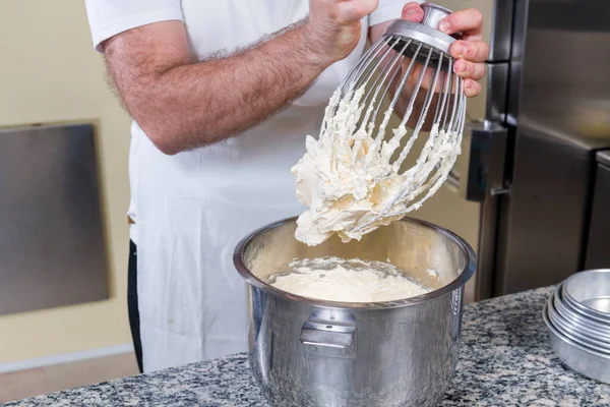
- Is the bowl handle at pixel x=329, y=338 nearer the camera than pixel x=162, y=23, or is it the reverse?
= bowl handle at pixel x=329, y=338
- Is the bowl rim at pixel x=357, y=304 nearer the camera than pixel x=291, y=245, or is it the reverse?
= bowl rim at pixel x=357, y=304
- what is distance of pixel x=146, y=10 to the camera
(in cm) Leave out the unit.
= 191.3
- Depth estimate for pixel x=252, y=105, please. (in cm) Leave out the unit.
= 189.9
